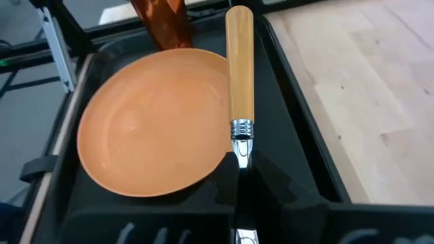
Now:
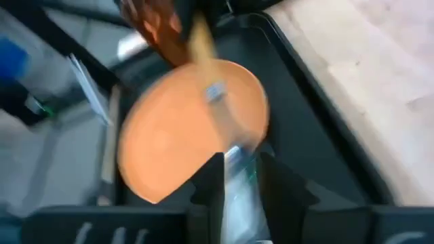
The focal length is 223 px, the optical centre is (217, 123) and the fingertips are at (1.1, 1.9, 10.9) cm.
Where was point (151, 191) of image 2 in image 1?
[109, 177]
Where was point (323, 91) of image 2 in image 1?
[309, 108]
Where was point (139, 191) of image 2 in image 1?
[95, 175]
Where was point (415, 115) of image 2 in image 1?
[386, 148]
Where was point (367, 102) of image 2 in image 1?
[346, 127]
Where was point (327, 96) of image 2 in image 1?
[312, 114]
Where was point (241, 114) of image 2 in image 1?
[219, 114]
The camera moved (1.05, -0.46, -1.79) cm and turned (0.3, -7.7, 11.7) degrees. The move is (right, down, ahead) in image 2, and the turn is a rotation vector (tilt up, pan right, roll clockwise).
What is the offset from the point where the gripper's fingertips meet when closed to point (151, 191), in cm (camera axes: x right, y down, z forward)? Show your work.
In image 1: (109, 177)
Lens distortion: small
Corrected for the turn = (109, 177) rotated by (-0.3, 7.7, -11.7) degrees = (156, 192)
Shift in x = 156 - 151 = 5 px, too small to triangulate
Depth ≈ 31.1 cm
Right of the camera ≈ -9.3 cm
Down from the camera ≈ 9.6 cm
Offset = (right, down, depth) - fingertips = (-9.3, 9.6, 31.1) - (1.1, 1.9, 10.9) = (-10.4, 7.7, 20.2) cm
Between the fingers? no
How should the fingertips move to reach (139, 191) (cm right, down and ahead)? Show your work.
In image 1: (95, 175)
Lens distortion: small
Corrected for the turn = (95, 175) rotated by (-0.3, 7.7, -11.7) degrees = (143, 193)
Shift in x = 143 - 139 = 4 px, too small to triangulate
Depth ≈ 30.6 cm
Right of the camera = (x - centre x) · depth / focal length = (139 - 217) · 30.6 / 223 = -10.7 cm
Down from the camera = (y - centre y) · depth / focal length = (191 - 123) · 30.6 / 223 = 9.3 cm
Offset = (right, down, depth) - fingertips = (-10.7, 9.3, 30.6) - (1.1, 1.9, 10.9) = (-11.8, 7.4, 19.7) cm
Between the fingers? no
